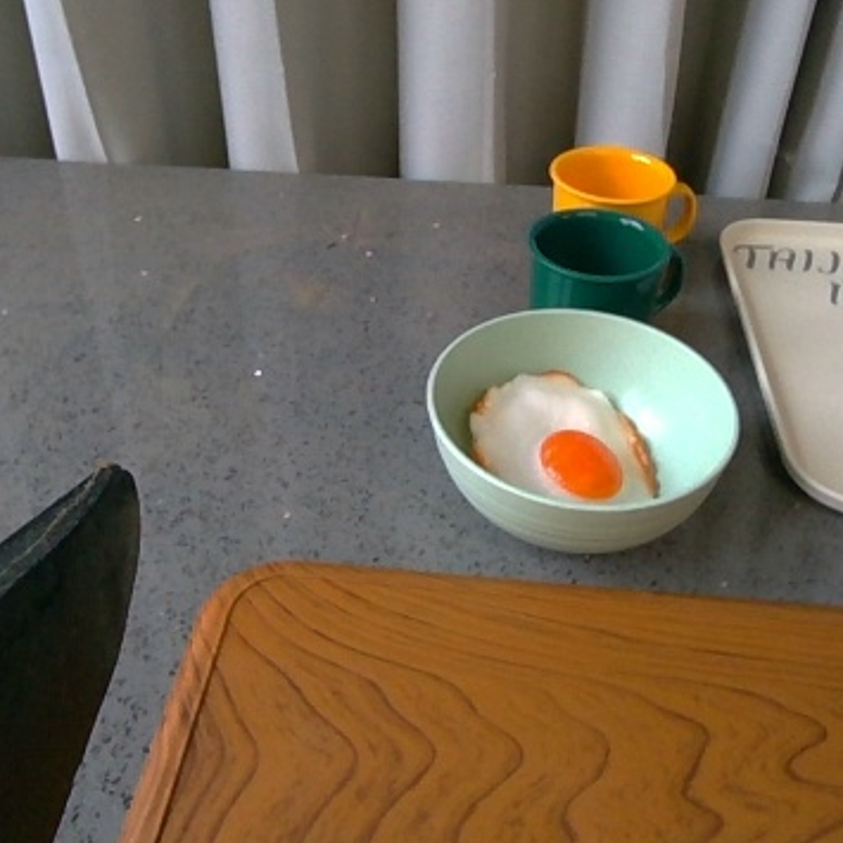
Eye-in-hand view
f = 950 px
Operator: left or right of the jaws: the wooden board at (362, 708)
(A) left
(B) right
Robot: (A) left
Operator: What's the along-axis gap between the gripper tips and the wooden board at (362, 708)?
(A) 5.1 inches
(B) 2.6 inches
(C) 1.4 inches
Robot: (A) 5.1 inches
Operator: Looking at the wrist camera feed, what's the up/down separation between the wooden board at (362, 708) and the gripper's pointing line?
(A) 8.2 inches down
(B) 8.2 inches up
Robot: (A) 8.2 inches down
